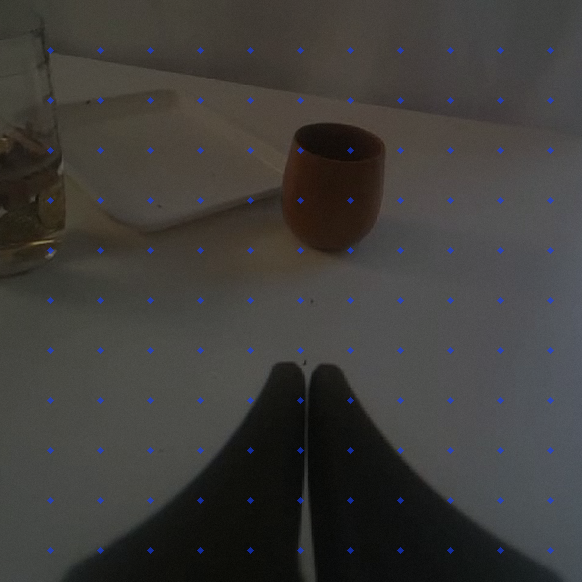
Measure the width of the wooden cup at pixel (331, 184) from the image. About 2.8 inches
